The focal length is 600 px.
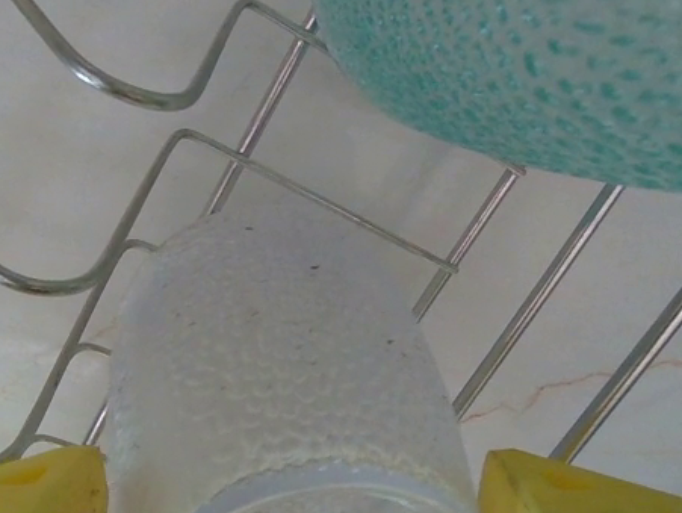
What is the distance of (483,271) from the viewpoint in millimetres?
188

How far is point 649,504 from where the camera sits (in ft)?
0.247

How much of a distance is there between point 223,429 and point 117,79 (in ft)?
0.353

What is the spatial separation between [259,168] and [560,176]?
0.089m

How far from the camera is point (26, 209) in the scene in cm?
15.7

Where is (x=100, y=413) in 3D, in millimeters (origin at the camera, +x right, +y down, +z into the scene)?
(-75, 49, 179)

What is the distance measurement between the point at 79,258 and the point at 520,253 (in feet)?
0.434

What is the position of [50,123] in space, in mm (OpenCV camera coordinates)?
(-77, -35, 150)

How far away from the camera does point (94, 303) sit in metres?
0.169

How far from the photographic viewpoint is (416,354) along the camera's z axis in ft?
0.319

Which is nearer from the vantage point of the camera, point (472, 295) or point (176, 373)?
point (176, 373)

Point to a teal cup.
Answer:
(543, 38)

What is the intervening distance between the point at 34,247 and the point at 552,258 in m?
0.155

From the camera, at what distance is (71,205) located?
0.520ft

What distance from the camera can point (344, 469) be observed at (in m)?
0.076

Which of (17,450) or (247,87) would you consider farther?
(17,450)

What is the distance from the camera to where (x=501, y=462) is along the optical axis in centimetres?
8.8

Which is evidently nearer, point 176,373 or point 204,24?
point 176,373

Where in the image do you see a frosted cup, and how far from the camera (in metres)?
(288, 401), 0.082 metres
